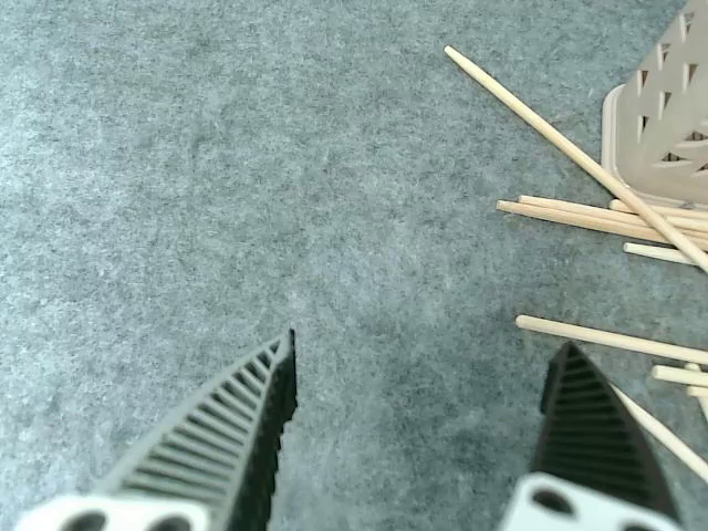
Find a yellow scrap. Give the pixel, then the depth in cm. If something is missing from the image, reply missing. missing
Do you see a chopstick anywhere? yes
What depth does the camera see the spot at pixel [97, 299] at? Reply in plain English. It's about 18.6 centimeters away.
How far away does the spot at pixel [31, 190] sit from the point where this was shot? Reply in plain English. That's 19.4 centimeters.
